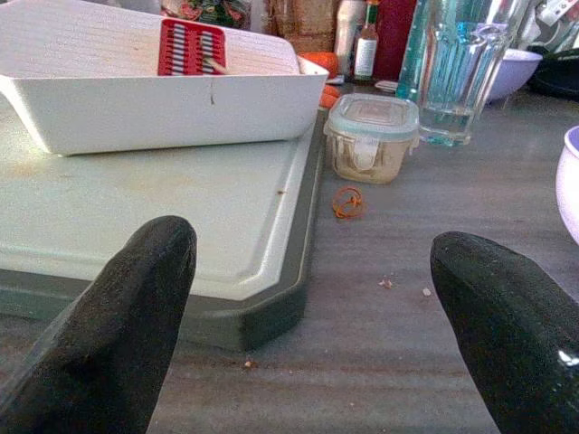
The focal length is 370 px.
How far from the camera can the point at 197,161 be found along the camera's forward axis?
244 millimetres

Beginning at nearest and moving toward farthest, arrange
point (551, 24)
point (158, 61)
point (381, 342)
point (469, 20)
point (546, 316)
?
point (546, 316) → point (381, 342) → point (158, 61) → point (469, 20) → point (551, 24)

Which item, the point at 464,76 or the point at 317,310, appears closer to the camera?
the point at 317,310

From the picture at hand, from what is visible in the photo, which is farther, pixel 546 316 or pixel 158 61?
pixel 158 61

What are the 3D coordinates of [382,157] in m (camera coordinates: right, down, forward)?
(0.062, -0.041, 0.253)

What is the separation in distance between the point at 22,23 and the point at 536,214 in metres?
0.366

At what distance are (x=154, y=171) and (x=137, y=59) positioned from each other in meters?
0.087

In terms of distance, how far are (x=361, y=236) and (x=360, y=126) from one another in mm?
80

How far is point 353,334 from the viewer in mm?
151

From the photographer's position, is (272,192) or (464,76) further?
(464,76)

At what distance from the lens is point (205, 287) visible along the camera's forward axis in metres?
0.141

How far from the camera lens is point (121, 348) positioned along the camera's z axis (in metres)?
0.059

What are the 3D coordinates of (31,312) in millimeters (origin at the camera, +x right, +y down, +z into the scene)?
(-105, 38, 145)

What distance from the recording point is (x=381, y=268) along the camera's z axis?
0.188 metres

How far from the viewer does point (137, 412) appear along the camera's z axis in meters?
0.065

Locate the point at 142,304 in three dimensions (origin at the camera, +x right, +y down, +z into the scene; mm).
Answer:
(-27, 16, 66)

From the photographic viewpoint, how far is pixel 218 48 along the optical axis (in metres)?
0.284

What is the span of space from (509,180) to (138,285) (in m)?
0.301

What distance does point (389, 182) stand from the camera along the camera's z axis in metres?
0.274

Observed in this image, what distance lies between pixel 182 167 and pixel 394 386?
6.90 inches

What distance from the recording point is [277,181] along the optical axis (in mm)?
225

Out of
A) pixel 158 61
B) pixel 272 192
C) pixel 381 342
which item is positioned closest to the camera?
pixel 381 342

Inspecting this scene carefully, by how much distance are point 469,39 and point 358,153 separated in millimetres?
156
